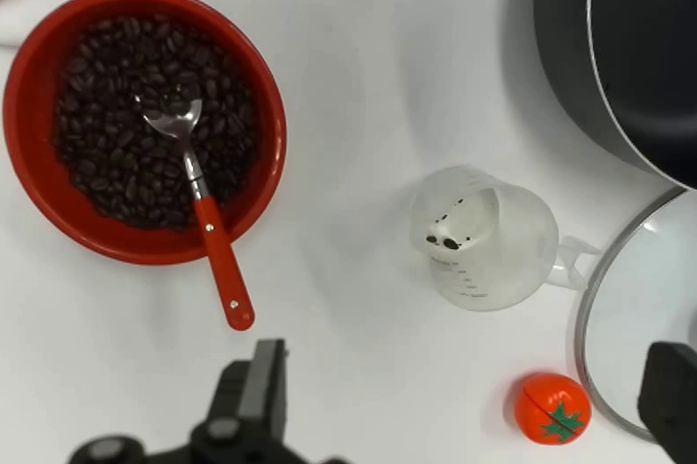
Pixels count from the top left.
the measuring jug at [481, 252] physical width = 8.4 cm
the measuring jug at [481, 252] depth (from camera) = 44.3 cm
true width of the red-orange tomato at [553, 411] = 6.1 cm
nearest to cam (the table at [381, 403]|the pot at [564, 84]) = the pot
